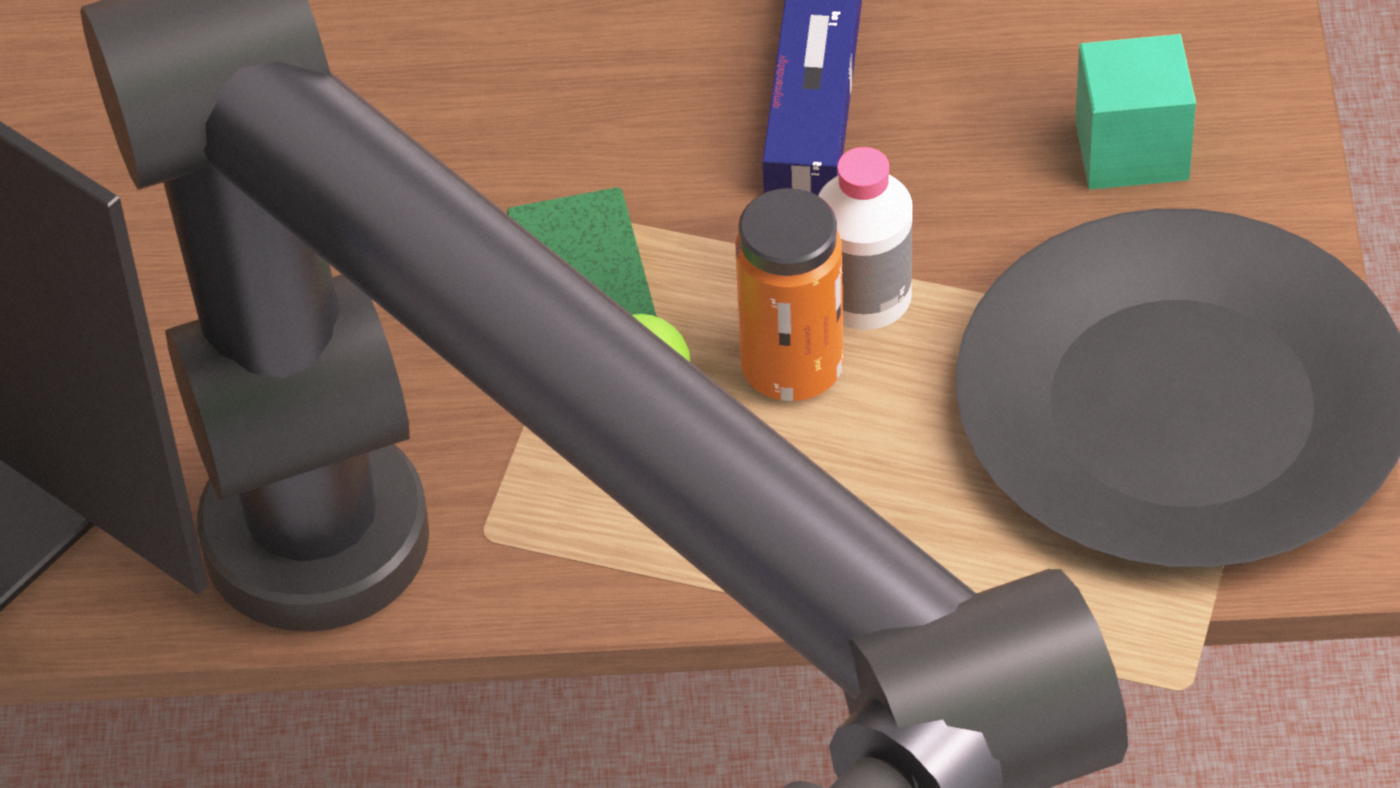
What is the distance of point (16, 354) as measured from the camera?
2207 mm

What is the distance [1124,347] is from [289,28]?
1.972ft

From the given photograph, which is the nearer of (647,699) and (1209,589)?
(1209,589)

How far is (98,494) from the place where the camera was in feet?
7.42

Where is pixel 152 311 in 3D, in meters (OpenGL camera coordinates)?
(-0.336, 0.051, -2.545)

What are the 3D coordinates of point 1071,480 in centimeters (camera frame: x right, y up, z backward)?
(21.7, -5.1, -242.8)

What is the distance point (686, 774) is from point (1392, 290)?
2.544ft

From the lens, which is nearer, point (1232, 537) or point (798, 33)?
point (1232, 537)

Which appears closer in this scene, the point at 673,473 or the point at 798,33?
the point at 673,473

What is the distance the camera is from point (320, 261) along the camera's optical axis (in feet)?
7.39

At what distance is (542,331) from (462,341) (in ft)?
0.15

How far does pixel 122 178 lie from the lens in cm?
261.3

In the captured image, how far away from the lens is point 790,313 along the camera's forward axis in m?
2.41

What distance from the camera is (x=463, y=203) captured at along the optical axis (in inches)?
83.21

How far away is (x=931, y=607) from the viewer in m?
2.00

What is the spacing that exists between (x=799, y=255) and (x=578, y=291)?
312mm

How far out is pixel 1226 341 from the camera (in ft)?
8.18
